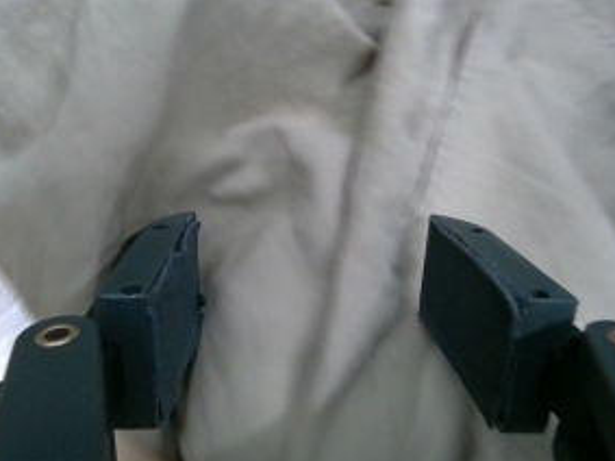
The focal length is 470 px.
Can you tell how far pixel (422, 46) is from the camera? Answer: Approx. 16.0 centimetres.
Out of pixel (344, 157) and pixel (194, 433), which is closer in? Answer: Pixel (194, 433).
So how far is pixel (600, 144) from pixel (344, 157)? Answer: Approx. 9.4 centimetres.
